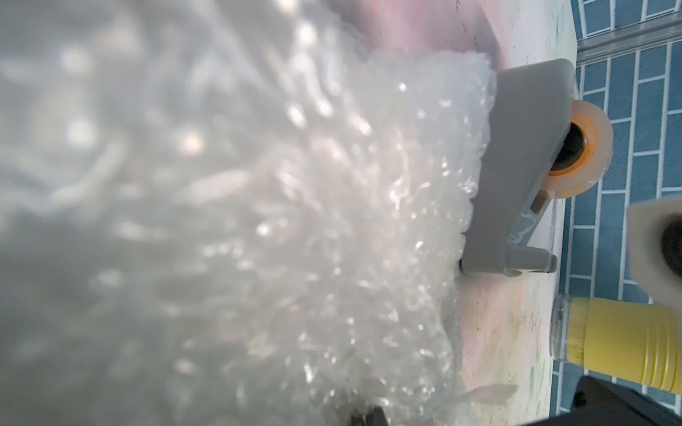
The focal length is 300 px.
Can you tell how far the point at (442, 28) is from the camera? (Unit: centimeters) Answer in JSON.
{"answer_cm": 14}
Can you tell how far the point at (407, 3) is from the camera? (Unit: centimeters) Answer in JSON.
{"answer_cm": 12}
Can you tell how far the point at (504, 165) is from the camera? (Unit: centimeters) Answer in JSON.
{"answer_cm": 16}
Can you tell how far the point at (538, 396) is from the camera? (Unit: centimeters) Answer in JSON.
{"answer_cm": 38}
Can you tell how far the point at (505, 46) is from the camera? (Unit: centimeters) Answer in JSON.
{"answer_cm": 21}
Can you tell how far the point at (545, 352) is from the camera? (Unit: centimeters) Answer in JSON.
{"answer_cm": 40}
